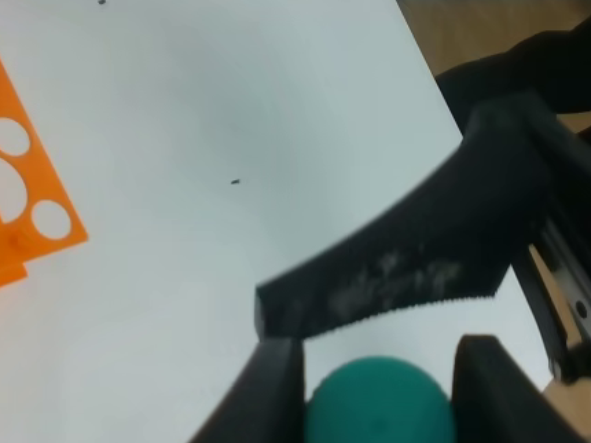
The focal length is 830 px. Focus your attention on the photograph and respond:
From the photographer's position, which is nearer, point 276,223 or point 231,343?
point 231,343

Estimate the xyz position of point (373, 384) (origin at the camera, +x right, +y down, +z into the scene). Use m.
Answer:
(0.011, 0.022, 0.114)

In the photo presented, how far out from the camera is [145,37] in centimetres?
49.3

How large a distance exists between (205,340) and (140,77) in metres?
0.153

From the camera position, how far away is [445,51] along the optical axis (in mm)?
2405

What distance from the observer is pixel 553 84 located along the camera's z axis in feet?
4.575

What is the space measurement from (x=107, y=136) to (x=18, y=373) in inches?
5.35

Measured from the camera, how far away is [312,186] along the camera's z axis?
55.5 centimetres

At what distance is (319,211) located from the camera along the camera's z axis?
551mm

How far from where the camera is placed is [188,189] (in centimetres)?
47.3

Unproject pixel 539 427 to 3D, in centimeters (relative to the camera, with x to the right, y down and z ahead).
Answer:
(2.7, 2.3, 9.3)

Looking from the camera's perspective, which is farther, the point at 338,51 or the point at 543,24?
the point at 543,24

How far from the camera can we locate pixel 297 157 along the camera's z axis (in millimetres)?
556

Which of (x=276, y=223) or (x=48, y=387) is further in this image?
(x=276, y=223)

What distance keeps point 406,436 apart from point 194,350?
1.101ft

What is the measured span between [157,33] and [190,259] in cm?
14.2

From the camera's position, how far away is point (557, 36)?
141.3 cm

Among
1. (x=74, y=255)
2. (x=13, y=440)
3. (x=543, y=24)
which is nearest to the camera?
(x=13, y=440)

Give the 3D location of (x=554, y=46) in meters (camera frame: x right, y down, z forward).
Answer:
(0.444, -0.300, 1.398)

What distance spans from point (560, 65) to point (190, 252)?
3.573 ft

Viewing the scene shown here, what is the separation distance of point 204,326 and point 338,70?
0.867ft

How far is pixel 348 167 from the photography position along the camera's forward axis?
0.593m

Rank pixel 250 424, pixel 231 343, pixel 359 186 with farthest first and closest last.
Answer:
pixel 359 186
pixel 231 343
pixel 250 424
